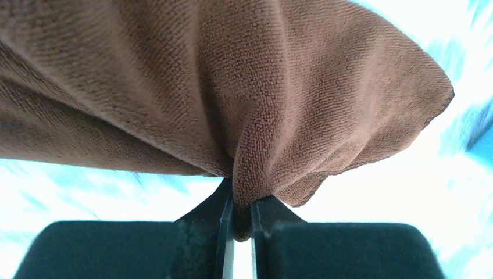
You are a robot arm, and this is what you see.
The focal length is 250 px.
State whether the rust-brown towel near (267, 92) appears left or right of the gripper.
right
